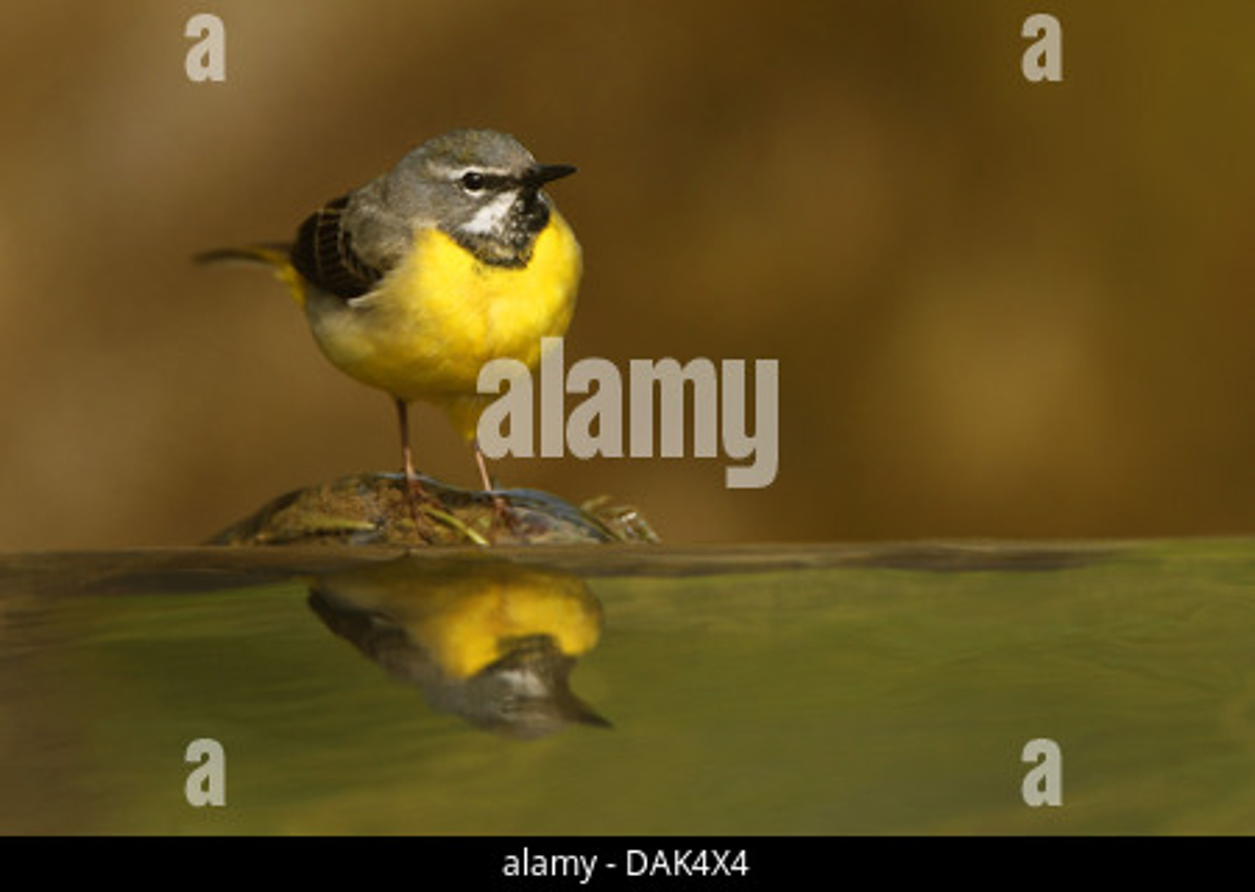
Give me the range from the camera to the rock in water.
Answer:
Depth: 67.2 cm.
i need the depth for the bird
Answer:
67.4 cm or so.
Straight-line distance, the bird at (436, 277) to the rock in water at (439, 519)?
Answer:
Approximately 6.3 cm.
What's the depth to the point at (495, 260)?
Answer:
About 67.2 cm.
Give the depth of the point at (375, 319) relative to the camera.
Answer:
Close to 68.3 cm.
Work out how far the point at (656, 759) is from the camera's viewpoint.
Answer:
The depth is 44.9 cm.
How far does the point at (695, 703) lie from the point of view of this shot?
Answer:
The depth is 47.7 cm.
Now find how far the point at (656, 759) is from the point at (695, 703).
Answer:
The distance is about 2.9 cm.
